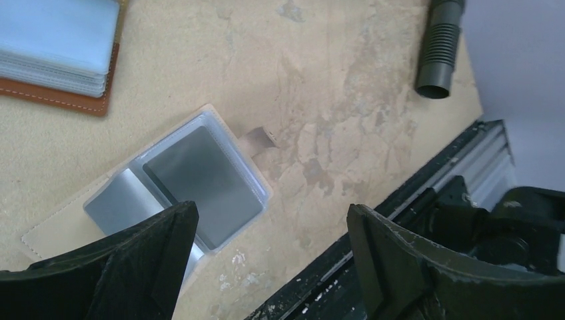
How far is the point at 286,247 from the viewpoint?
289 mm

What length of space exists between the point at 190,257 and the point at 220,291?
52 millimetres

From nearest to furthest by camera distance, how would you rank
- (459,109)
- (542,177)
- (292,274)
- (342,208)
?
1. (292,274)
2. (342,208)
3. (459,109)
4. (542,177)

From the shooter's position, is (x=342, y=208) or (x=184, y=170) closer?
(x=184, y=170)

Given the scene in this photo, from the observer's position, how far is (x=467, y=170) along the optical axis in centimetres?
48.3

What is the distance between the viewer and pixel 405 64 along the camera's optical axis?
1.328 feet

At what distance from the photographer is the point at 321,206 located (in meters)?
0.315

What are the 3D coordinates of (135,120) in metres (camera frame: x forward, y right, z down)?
(0.219, -0.115, -0.031)

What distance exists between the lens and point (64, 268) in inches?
2.57

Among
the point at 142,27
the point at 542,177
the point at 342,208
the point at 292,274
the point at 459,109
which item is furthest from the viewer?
the point at 542,177

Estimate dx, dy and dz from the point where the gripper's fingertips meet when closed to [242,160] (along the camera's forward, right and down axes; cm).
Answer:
(10.1, -3.0, -2.5)

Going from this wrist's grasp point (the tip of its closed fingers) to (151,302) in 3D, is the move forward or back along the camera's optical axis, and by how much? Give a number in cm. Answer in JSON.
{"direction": "back", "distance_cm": 4.9}

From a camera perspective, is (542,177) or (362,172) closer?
(362,172)

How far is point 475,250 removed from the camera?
340mm

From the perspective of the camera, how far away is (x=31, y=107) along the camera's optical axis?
0.186m

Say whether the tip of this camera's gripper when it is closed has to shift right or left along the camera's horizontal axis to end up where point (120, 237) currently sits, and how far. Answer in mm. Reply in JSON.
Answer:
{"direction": "left", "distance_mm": 47}

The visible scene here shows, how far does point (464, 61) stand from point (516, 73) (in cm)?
10.1

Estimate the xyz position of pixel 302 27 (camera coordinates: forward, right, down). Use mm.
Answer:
(308, 17, -144)

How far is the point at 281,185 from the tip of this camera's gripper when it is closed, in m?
0.140

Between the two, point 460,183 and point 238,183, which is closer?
point 238,183

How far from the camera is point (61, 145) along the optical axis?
194 millimetres

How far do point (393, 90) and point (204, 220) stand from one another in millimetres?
301

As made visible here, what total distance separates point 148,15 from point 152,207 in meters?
0.150

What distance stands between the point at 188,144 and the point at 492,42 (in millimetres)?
572

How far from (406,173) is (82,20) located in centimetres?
38.5

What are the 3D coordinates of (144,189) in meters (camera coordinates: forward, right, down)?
(0.207, -0.102, 0.020)

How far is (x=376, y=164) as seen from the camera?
14.39 inches
